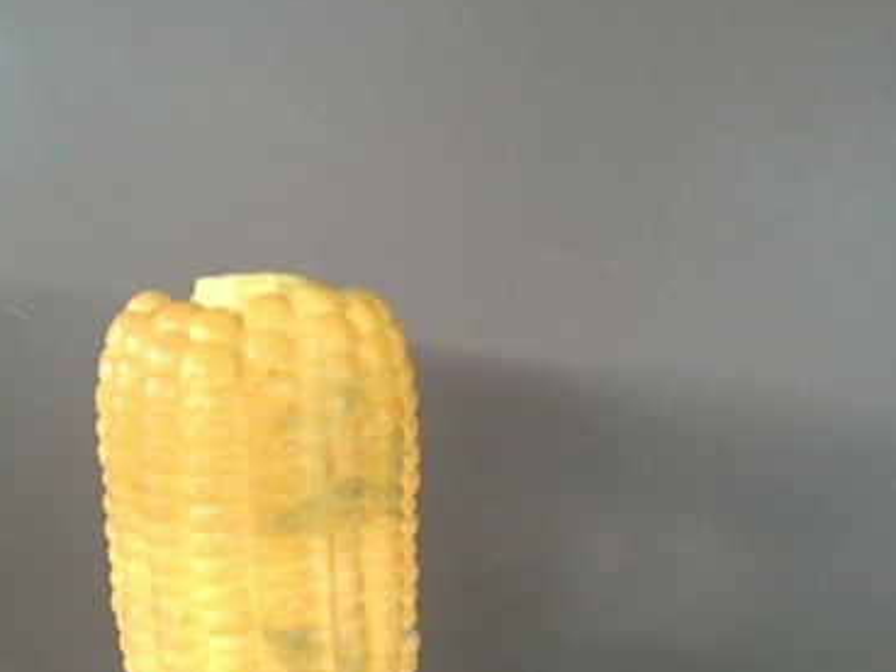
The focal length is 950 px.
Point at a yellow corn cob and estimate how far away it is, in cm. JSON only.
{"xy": [259, 407], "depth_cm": 13.3}
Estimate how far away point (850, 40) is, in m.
0.24
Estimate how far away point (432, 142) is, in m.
0.25
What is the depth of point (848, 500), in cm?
26.9
